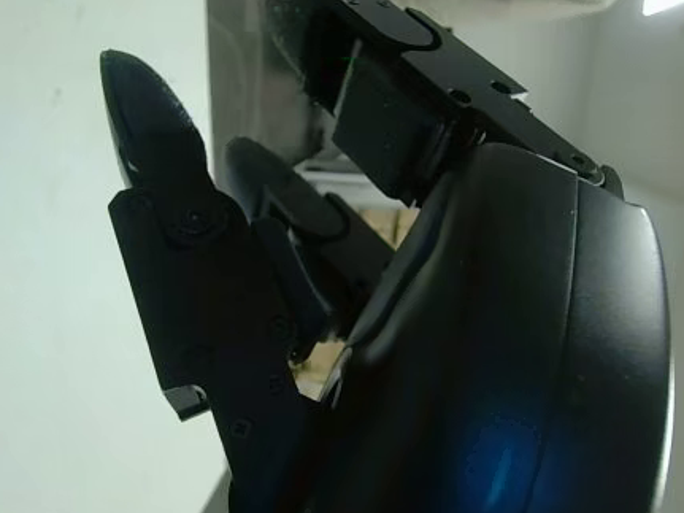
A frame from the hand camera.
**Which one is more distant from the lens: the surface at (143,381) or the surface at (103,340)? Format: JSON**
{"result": "surface at (143,381)"}

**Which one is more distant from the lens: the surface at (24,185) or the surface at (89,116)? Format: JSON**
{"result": "surface at (89,116)"}

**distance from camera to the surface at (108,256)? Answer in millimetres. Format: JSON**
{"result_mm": 410}

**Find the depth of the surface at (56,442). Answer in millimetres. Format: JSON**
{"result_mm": 371}

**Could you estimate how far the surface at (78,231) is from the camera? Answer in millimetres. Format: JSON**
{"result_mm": 370}

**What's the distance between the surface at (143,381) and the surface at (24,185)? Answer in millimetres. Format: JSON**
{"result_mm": 252}

